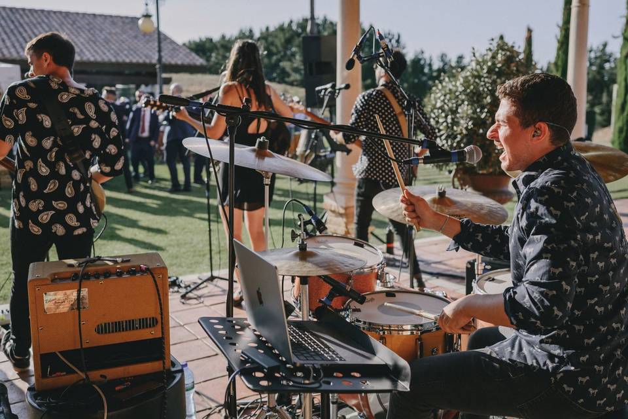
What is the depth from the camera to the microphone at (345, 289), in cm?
199.2
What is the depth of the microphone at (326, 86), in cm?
469.1
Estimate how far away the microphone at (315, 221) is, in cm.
235.0
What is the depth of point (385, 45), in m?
3.285
